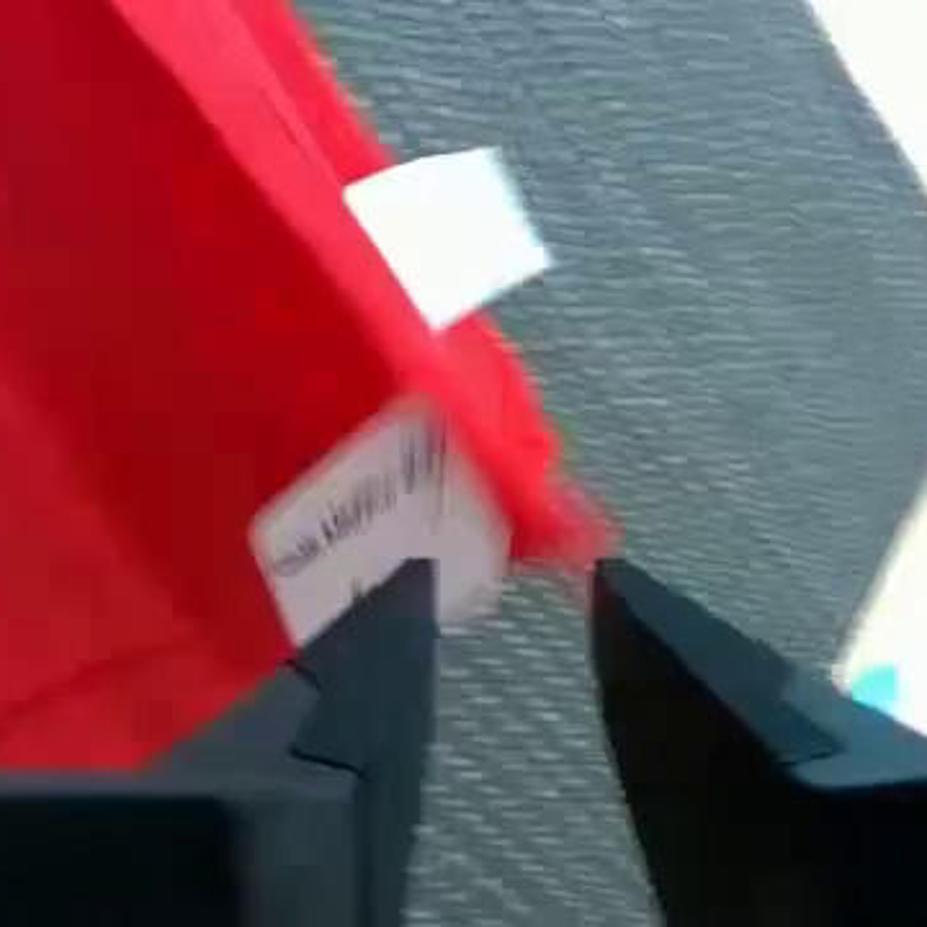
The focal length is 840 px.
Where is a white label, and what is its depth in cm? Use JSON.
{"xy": [436, 207], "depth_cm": 19.2}
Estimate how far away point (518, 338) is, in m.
0.200
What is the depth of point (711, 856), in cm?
6.9
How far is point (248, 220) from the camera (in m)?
0.171
